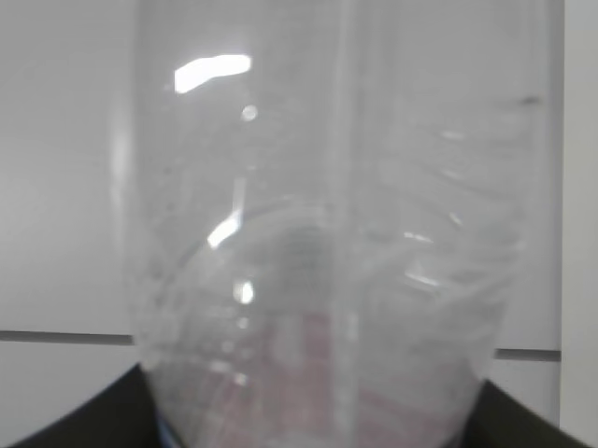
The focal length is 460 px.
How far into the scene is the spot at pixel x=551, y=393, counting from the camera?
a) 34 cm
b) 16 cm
a) 34 cm
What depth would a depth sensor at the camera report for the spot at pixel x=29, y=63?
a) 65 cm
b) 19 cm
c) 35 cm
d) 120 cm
c) 35 cm
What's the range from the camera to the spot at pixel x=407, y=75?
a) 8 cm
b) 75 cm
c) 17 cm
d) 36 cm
d) 36 cm
